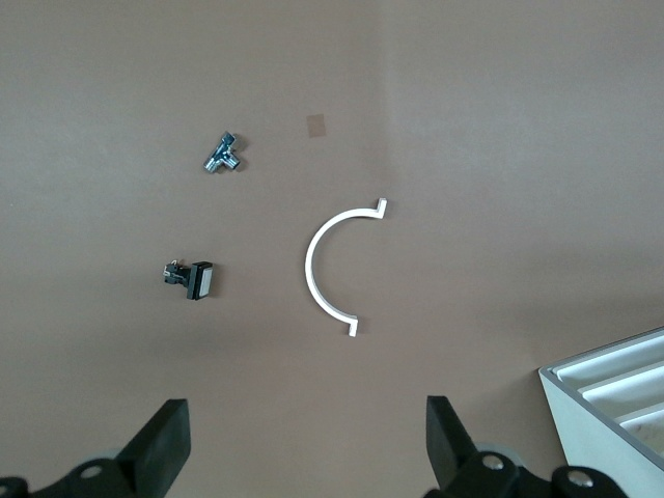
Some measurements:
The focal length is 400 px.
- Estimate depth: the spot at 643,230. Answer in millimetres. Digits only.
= 576
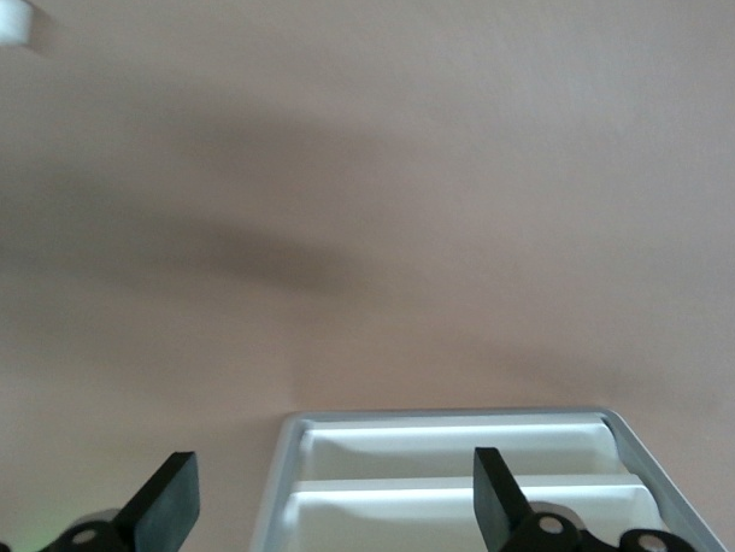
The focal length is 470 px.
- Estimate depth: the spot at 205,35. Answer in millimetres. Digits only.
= 298
